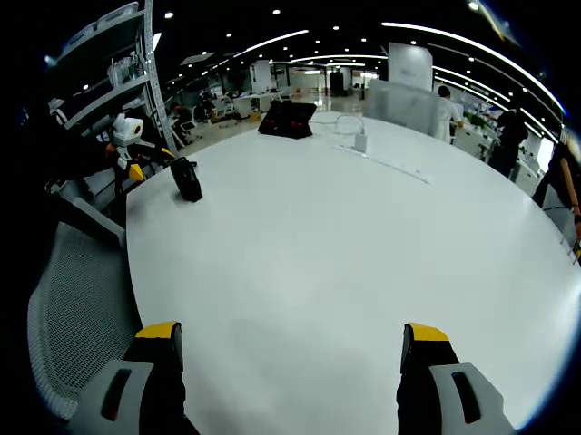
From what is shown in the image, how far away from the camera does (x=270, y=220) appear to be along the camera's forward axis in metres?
0.293

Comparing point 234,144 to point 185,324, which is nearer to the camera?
point 185,324

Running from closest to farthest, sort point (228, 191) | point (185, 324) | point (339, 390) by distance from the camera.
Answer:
point (339, 390) → point (185, 324) → point (228, 191)

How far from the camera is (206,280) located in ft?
0.742

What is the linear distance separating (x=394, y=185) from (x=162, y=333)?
1.340 ft

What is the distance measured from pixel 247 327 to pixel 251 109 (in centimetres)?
466.3

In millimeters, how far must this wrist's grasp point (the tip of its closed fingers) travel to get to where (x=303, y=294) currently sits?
80

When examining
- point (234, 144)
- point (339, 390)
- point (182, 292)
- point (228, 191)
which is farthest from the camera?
point (234, 144)

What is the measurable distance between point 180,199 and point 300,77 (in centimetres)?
595.2

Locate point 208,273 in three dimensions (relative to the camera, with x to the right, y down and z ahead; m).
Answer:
(-0.112, 0.058, 0.235)

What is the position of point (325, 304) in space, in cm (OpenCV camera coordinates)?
(3.5, 7.9, 19.4)

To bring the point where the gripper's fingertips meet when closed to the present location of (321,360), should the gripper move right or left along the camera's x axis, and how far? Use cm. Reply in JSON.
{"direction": "right", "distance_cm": 2.4}

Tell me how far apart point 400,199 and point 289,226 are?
0.682 feet

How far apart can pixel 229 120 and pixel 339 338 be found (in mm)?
4983

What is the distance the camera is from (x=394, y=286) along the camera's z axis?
0.196m

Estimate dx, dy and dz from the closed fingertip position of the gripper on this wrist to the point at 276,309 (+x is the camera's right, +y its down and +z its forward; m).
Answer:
(-0.022, 0.024, 0.069)

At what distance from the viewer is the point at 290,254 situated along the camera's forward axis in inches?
9.67

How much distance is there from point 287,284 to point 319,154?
35.3 cm

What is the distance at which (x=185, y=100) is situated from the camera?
3905mm

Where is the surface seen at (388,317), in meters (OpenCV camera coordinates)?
(0.102, 0.094, 0.172)

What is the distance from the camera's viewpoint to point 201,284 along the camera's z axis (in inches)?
8.79

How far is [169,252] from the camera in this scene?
0.881ft

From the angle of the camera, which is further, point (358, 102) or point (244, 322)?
point (358, 102)

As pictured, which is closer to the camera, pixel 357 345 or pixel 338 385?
pixel 338 385

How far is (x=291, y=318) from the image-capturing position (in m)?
0.186

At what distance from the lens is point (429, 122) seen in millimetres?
716

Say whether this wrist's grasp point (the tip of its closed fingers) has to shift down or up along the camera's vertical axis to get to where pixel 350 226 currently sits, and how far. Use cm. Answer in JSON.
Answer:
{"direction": "up", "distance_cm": 6.8}
